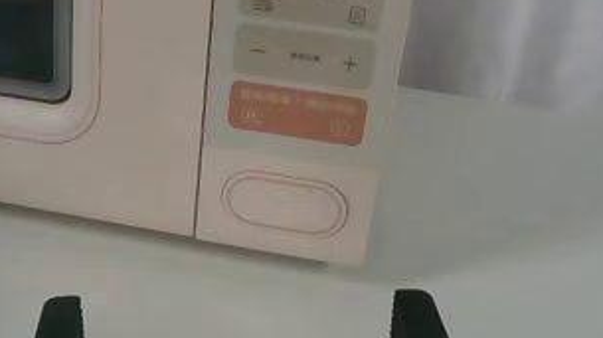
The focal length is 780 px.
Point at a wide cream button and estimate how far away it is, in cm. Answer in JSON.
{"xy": [287, 204], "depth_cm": 35.7}
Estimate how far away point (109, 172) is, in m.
0.370
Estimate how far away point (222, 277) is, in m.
0.370
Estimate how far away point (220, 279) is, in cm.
36.9
